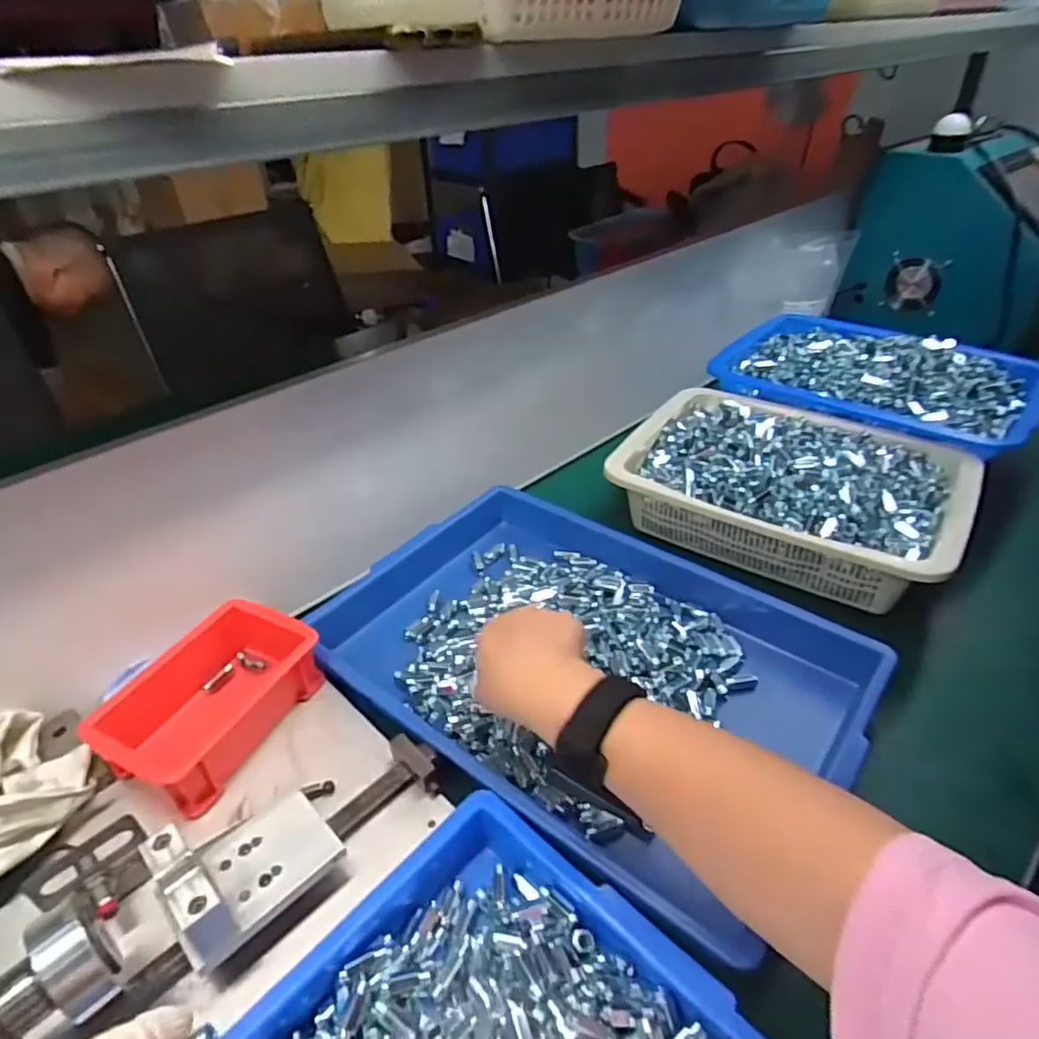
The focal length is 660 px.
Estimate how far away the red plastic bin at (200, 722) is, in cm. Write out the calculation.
Endpoints: (131, 779), (293, 618)
Real size ≈ 17.7 cm
Apparent size = sqrt((293 - 131)^2 + (779 - 618)^2) = 228 px
Distance from the camera = focal length * real size / apparent size = 660 * 17.7 / 228 = 51.2 cm
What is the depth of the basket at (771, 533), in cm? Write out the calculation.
Endpoints: (627, 437), (966, 550)
Real size ≈ 38.1 cm
Apparent size = sqrt((966 - 627)^2 + (550 - 437)^2) = 357 px
Distance from the camera = focal length * real size / apparent size = 660 * 38.1 / 357 = 70.4 cm
